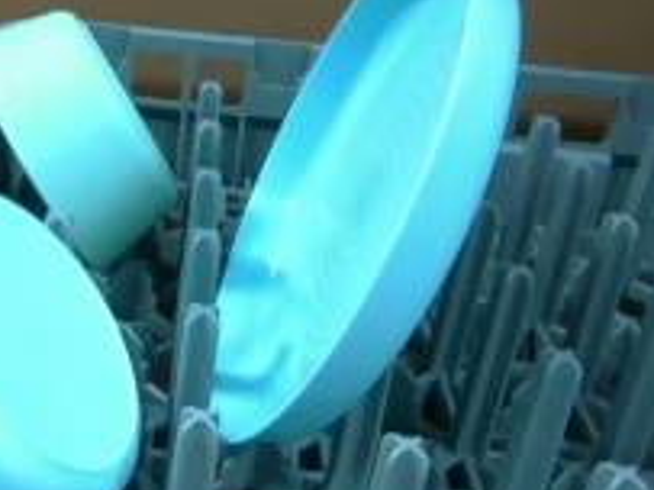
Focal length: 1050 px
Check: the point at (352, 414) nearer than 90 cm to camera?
yes
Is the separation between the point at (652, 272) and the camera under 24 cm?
no
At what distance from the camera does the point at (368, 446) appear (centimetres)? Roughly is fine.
36
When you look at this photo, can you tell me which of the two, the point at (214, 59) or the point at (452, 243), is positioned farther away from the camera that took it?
point at (214, 59)
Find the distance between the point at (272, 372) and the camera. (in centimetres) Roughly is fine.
40
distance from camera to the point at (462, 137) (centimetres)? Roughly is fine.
28
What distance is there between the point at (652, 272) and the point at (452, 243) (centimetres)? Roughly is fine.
32
